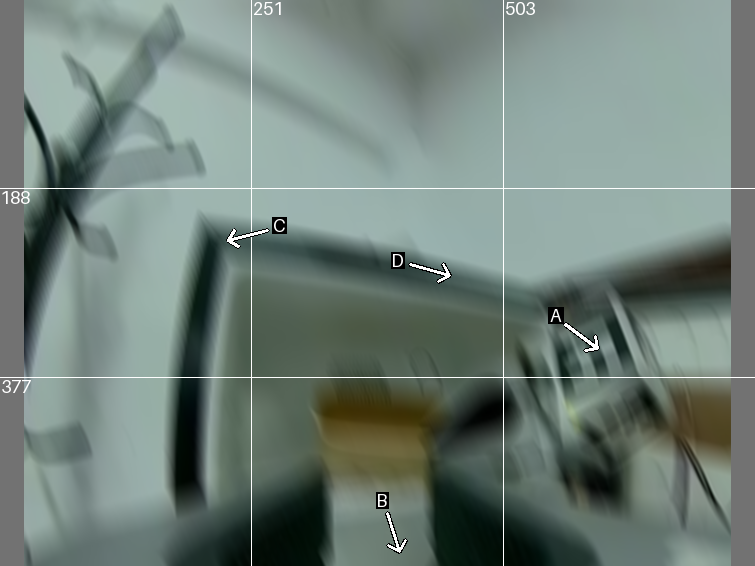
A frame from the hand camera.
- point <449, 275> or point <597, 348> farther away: point <449, 275>
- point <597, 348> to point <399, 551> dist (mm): 419
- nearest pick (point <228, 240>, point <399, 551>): point <228, 240>
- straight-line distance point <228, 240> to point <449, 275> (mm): 208
